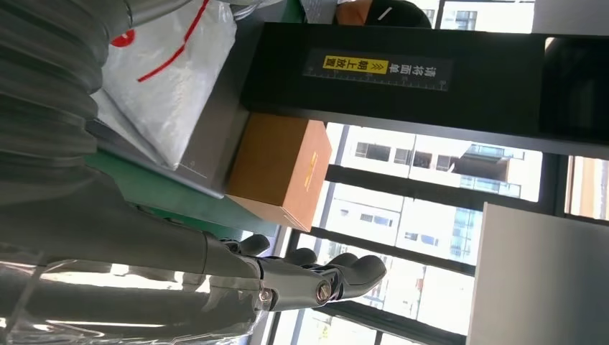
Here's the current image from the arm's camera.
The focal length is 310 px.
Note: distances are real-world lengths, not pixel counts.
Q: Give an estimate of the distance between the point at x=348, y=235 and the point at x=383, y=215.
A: 30 centimetres
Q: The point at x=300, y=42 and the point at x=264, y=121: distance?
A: 14 centimetres
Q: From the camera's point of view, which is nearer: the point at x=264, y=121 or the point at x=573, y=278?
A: the point at x=264, y=121
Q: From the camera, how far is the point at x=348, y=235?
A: 235 centimetres
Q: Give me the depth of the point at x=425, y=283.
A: 214 centimetres
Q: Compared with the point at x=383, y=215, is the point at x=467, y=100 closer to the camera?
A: yes
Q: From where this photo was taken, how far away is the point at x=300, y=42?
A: 47 centimetres
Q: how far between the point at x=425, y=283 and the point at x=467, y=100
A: 204 centimetres
